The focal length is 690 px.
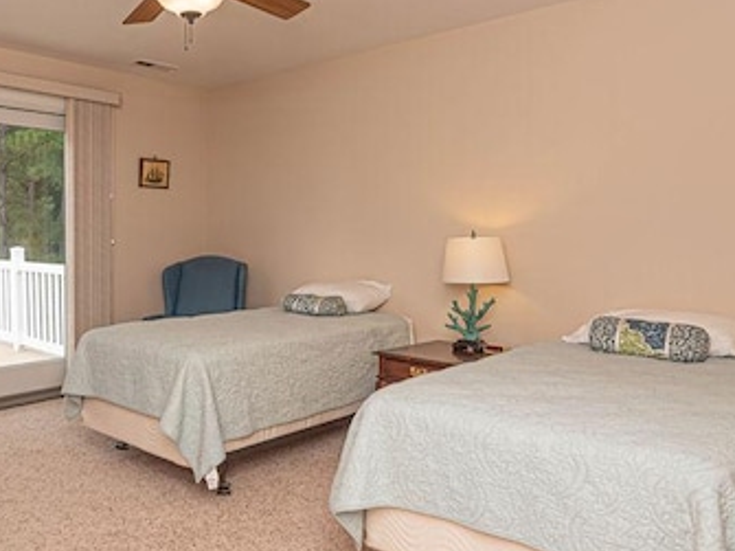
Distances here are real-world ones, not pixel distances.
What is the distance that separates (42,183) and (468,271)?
2.96m

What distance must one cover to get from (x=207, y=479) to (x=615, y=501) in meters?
1.79

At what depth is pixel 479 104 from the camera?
409 cm

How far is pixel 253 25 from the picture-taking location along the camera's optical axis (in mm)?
3840

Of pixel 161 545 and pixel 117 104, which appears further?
pixel 117 104

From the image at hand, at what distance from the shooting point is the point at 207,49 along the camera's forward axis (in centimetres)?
429

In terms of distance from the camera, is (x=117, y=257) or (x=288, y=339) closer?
(x=288, y=339)

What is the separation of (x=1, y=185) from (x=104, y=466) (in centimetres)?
211

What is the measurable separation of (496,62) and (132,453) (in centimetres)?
296

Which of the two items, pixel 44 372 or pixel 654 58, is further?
pixel 44 372

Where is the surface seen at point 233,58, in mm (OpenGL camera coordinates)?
(-925, 1499, -4537)

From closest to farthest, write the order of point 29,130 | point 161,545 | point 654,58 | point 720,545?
point 720,545 < point 161,545 < point 654,58 < point 29,130

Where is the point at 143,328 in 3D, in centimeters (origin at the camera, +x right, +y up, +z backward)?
(-122, -29, -361)

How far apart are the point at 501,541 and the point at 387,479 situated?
0.39 metres

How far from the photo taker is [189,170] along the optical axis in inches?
216

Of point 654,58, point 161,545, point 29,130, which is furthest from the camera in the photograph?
point 29,130

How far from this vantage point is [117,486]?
3.14 m

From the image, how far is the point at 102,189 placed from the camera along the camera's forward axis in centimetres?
470

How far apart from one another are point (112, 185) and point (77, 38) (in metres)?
1.20

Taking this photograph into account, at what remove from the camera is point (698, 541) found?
182 centimetres

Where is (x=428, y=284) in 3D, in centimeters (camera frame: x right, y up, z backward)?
(35, -4, -438)

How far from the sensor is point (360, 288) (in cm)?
443

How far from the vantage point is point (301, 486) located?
3.30m
